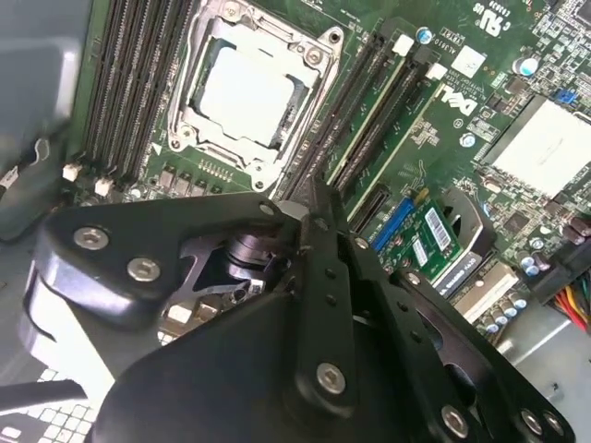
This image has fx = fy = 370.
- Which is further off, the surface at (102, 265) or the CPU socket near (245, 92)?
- The CPU socket near (245, 92).
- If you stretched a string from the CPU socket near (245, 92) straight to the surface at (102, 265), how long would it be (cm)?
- Around 14.8 centimeters.
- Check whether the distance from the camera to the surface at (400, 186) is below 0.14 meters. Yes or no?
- No.
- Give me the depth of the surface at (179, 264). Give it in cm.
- Around 8.1 centimeters.
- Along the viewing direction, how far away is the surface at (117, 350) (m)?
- Around 0.069 meters.
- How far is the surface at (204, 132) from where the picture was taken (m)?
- Around 0.211 meters.
